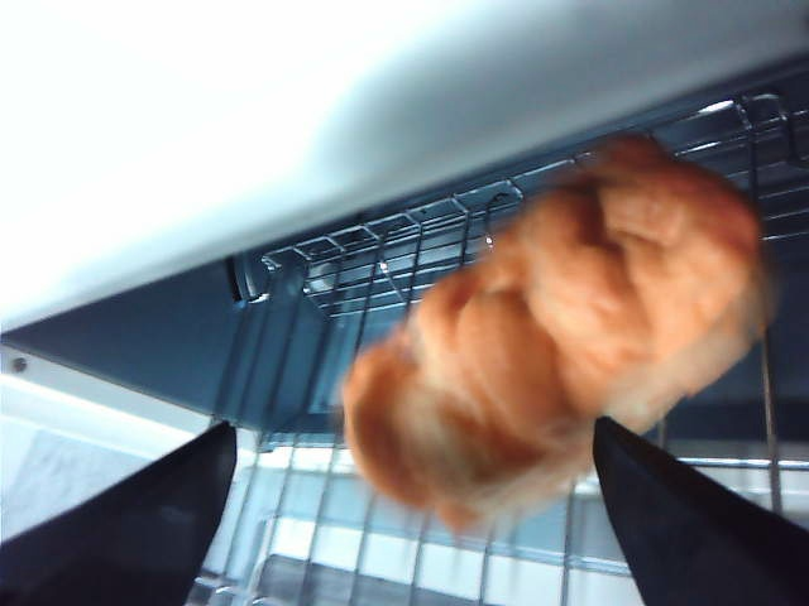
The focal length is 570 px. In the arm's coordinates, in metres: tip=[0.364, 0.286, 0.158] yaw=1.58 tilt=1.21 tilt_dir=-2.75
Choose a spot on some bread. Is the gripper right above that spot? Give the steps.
Bread: at (569, 342)
Going straight down, the gripper lands at: (463, 458)
Offset right in the image ≈ 0.032 m
Offset up in the image ≈ 0.017 m
Image right, in the arm's axes = (cos(yaw), sin(yaw)) = (cos(1.58), sin(1.58)) = (-0.009, 1.000)
Image up, in the arm's axes = (-sin(yaw), cos(yaw)) = (-1.000, -0.009)
Move = offset right · image right + offset up · image up = 0.032 · (-0.009, 1.000) + 0.017 · (-1.000, -0.009) = (-0.017, 0.032) m
Target = tip + move = (0.364, 0.286) + (-0.017, 0.032) = (0.347, 0.318) m
Distance to move = √((-0.017)² + 0.032²) = 0.036 m
Lined up (within 0.02 m)? 0.036 ≥ 0.02, so no
